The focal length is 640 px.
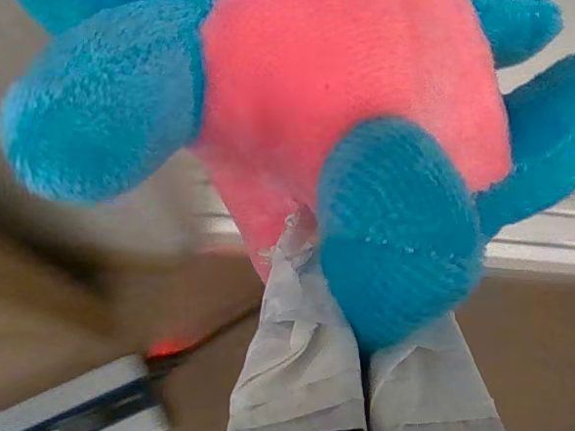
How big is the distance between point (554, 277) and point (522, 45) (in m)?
0.75

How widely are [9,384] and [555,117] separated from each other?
78.6 cm

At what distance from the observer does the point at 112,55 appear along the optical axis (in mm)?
115

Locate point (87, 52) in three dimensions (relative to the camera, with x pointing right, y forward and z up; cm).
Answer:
(-3.6, 11.4, 2.9)

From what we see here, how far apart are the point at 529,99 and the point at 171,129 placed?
7.7cm

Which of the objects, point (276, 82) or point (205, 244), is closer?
point (276, 82)

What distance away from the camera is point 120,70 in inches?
4.52

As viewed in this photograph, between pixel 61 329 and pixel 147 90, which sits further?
pixel 61 329

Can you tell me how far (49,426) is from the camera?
2.331ft

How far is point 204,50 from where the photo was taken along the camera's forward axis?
128mm

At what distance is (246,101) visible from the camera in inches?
4.99

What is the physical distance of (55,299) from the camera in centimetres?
57.8

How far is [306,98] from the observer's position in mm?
120

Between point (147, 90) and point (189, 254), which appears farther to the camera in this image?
point (189, 254)

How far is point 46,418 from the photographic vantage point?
2.340ft

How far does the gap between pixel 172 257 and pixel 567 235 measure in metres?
0.49

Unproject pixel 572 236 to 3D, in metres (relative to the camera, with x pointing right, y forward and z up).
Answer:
(0.349, 0.780, -0.026)
